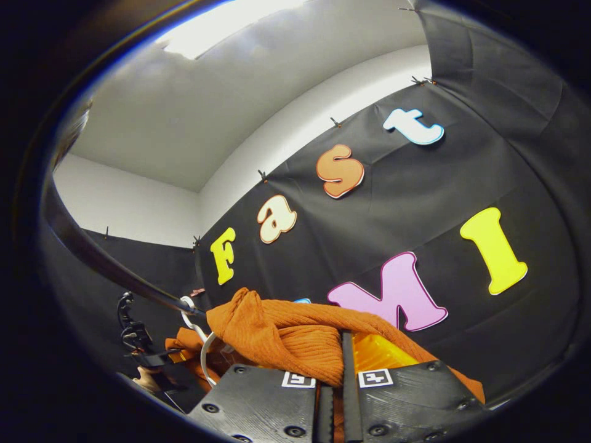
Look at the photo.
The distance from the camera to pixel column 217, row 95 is 1.55 metres.
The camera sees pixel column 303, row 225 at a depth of 0.83 metres.
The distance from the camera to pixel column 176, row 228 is 1.89 metres.
